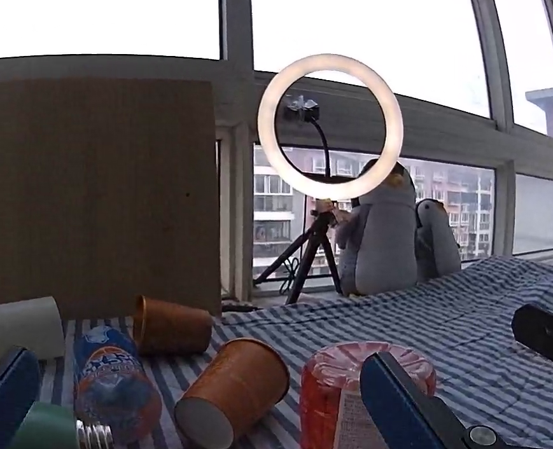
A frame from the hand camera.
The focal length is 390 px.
(1) Depth of pixel 90,187 from the viewer? Measure in inches. A rough figure will do.
Solution: around 22 inches
(2) Determine whether pixel 69,11 or pixel 31,336 is closer to the camera.
Solution: pixel 31,336
(3) Work out which of pixel 234,212 and pixel 367,79 is closer to the camera.
Solution: pixel 367,79
(4) How far away does pixel 333,331 sit from the point where this was shot? Measure in inches. A rough figure will do.
Solution: around 22 inches
